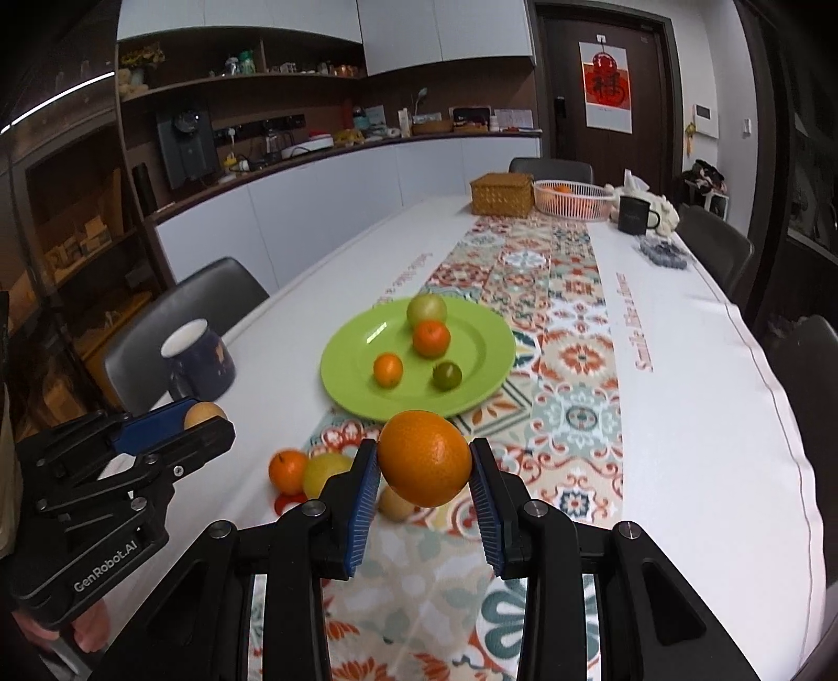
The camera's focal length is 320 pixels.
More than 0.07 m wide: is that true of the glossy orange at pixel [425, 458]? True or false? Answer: false
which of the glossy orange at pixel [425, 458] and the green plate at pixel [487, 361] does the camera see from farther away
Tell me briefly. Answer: The green plate, by depth.
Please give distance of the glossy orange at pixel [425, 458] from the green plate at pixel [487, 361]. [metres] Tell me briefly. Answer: Roughly 0.253 m.
